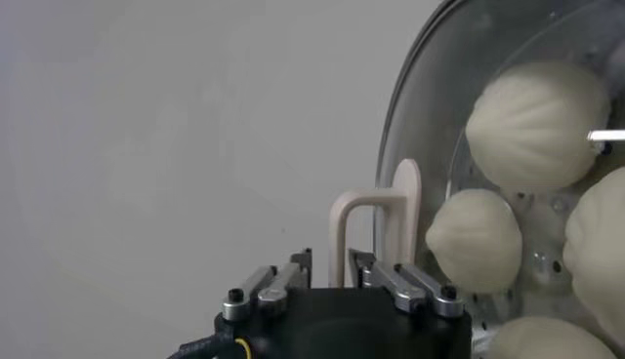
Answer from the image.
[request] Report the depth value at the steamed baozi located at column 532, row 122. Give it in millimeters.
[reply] around 171 mm
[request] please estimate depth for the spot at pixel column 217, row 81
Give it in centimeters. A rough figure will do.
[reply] around 51 cm
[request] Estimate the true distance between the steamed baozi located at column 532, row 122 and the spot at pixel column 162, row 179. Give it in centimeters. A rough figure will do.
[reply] around 51 cm
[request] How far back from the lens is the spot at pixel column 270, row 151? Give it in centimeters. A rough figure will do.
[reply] around 52 cm
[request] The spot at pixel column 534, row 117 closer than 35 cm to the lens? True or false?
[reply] true
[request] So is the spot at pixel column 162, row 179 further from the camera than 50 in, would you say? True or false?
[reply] false
